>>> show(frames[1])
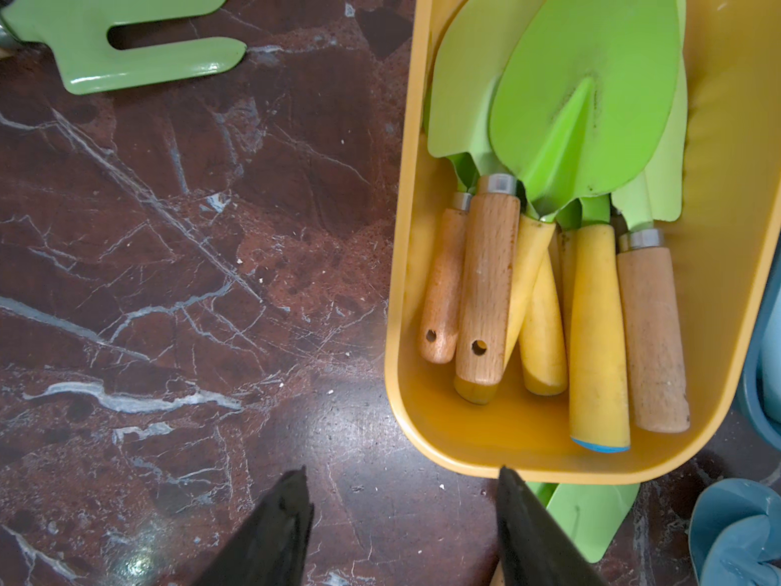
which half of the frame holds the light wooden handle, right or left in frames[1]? Right.
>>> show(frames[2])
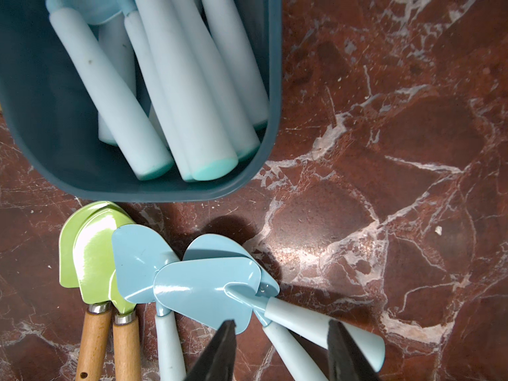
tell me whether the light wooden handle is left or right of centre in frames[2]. Left.
